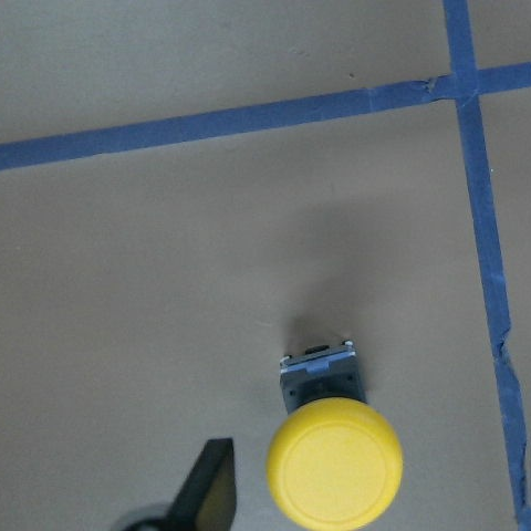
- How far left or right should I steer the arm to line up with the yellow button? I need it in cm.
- Around 1.4 centimeters to the left.
